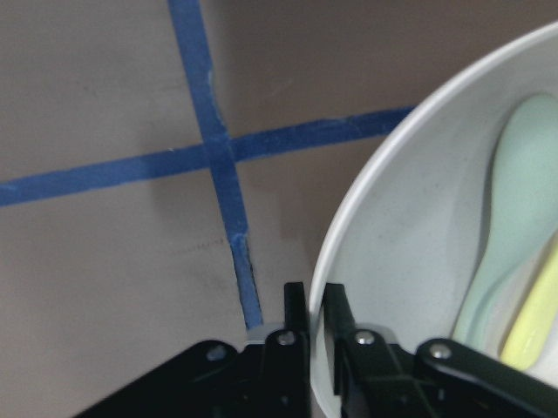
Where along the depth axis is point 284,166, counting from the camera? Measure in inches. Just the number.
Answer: 6.4
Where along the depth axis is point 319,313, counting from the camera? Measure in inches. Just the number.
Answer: 5.7
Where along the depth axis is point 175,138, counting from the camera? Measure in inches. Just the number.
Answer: 6.0
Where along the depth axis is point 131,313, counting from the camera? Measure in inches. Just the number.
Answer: 7.3
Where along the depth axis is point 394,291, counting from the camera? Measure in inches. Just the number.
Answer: 6.8
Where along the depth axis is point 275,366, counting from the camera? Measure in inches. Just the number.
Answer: 3.8
